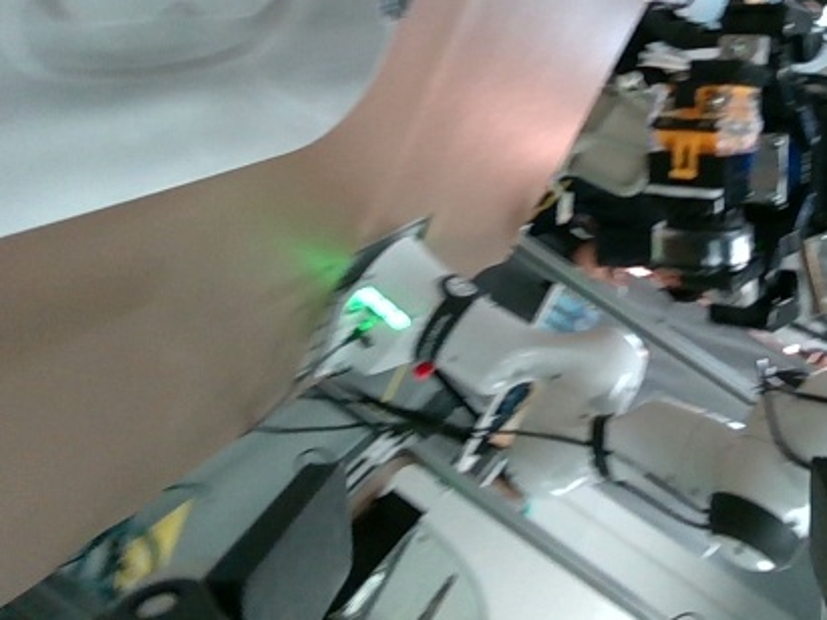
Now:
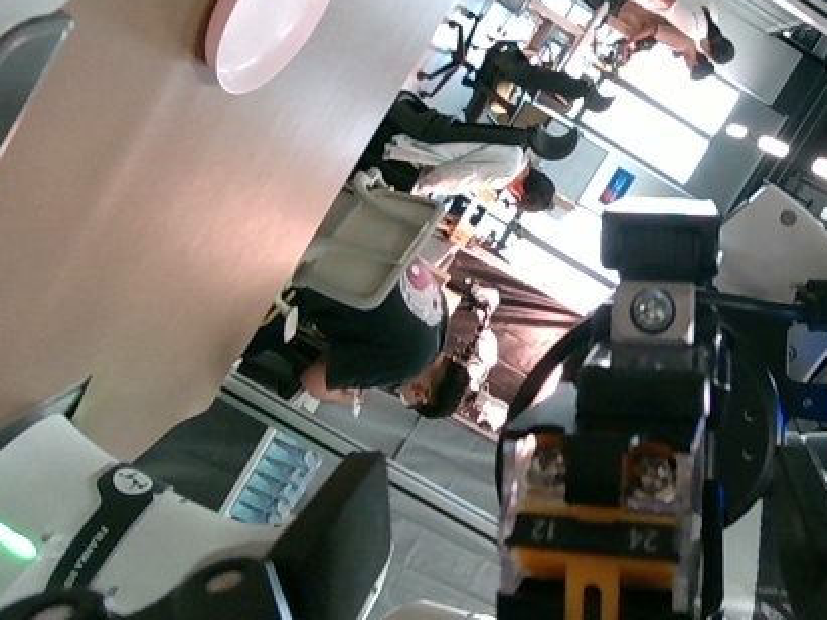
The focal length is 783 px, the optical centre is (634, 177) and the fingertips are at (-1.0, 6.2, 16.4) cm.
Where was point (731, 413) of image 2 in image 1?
[826, 150]
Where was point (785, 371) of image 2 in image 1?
out of view
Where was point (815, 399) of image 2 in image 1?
out of view
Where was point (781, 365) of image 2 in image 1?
out of view
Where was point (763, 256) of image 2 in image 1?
out of view
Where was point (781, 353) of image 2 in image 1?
out of view
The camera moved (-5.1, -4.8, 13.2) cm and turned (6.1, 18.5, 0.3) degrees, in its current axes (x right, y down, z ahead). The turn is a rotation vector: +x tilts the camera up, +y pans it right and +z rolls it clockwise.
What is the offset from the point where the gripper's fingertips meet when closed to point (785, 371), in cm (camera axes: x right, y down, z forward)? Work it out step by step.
Same point in image 1: out of view, so can't triangulate
Depth ≈ 26.5 cm
Right of the camera = (x − centre x) × depth / focal length = (785 − 634) × 26.5 / 783 = 5.1 cm
Down from the camera = (y − centre y) × depth / focal length = (371 − 177) × 26.5 / 783 = 6.6 cm
From the fingertips = (right, down, depth) − fingertips = (5.1, 6.6, 26.5) − (-1.0, 6.2, 16.4) = (6.1, 0.4, 10.1) cm
Would closing now pinch that exact spot? no
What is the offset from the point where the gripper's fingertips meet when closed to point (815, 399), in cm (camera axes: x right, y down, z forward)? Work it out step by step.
Same point in image 1: out of view, so can't triangulate
Depth ≈ 26.6 cm
Right of the camera = (x − centre x) × depth / focal length = (815 − 634) × 26.6 / 783 = 6.1 cm
Down from the camera = (y − centre y) × depth / focal length = (399 − 177) × 26.6 / 783 = 7.5 cm
From the fingertips = (right, down, depth) − fingertips = (6.1, 7.5, 26.6) − (-1.0, 6.2, 16.4) = (7.1, 1.3, 10.2) cm
Would closing now pinch that exact spot? no
